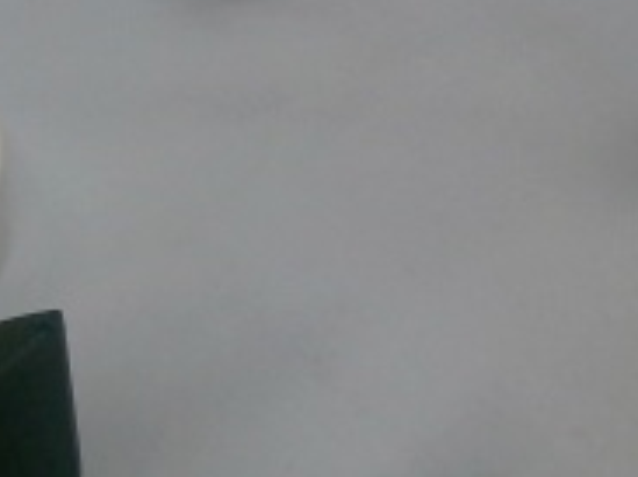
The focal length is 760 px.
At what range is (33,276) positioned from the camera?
0.210 metres

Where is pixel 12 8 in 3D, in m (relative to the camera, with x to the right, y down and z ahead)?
(-0.112, -0.084, 0.293)

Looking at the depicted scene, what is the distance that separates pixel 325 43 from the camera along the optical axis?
33.4 cm

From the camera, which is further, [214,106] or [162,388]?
[214,106]

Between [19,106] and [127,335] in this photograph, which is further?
[19,106]

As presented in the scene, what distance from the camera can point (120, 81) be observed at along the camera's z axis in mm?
279

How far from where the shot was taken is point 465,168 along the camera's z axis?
0.970ft

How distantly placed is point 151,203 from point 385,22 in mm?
172

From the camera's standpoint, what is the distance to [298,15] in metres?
0.345

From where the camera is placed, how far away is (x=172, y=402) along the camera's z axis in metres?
0.192

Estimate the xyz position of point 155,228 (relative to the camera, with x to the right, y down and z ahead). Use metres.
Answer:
(-0.049, -0.003, 0.233)

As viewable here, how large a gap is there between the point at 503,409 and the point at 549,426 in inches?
0.57

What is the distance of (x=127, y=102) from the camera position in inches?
10.69

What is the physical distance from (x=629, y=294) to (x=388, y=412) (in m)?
0.115

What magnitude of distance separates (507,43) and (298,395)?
0.246 metres

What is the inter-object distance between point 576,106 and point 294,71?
138mm

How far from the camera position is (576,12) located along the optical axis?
428mm

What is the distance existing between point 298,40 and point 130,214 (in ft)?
0.433

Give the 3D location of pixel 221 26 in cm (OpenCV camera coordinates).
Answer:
(-4.0, -8.7, 32.2)

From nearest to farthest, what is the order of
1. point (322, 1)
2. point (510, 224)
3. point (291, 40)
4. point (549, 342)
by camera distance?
point (549, 342) → point (510, 224) → point (291, 40) → point (322, 1)

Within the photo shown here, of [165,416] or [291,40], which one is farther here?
[291,40]

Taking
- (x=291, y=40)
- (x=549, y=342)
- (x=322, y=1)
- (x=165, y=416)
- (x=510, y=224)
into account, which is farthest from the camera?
(x=322, y=1)

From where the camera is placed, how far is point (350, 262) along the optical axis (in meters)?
0.243
